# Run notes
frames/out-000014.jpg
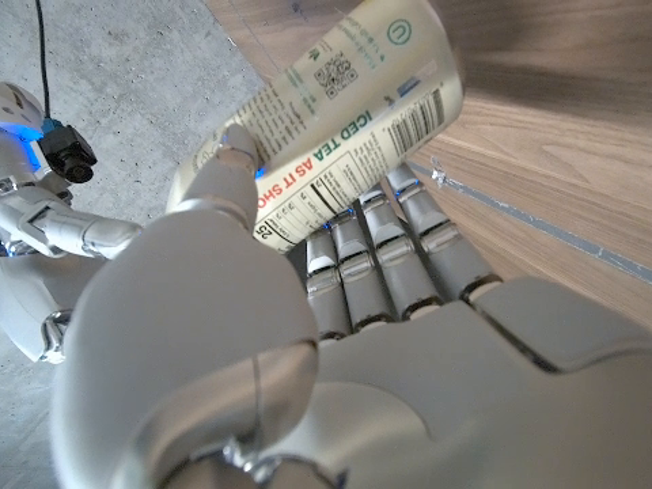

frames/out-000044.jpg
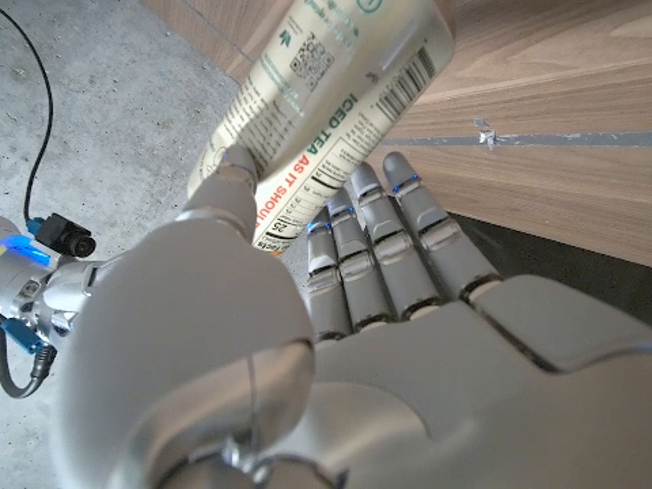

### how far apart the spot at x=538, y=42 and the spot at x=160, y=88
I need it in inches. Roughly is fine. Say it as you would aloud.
thirty-one inches

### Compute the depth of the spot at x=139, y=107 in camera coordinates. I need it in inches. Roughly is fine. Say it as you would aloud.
twenty-nine inches

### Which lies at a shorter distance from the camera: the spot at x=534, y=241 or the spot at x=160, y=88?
the spot at x=534, y=241

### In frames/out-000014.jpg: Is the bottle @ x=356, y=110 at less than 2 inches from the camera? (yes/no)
no

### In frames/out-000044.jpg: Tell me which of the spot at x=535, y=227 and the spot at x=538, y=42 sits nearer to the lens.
the spot at x=538, y=42

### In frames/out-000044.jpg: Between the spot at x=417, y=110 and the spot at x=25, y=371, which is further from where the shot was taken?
the spot at x=25, y=371

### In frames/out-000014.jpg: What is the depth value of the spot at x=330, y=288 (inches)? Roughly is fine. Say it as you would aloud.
five inches

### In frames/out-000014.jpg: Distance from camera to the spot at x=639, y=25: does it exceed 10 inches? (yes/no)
no

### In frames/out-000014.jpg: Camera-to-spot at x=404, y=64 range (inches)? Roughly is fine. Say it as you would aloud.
four inches

